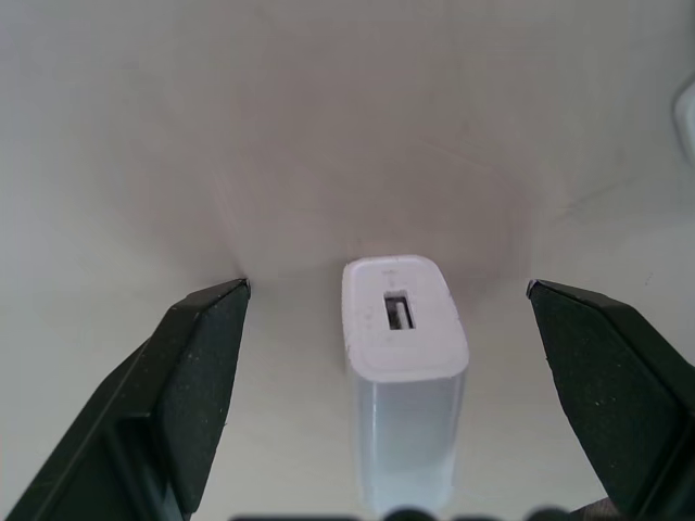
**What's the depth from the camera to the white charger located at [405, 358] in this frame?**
3.1 in

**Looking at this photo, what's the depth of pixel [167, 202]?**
3.6 in

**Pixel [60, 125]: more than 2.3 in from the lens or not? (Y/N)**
Y

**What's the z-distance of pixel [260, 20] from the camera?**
2.9 in

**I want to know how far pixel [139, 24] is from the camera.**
2.9 in

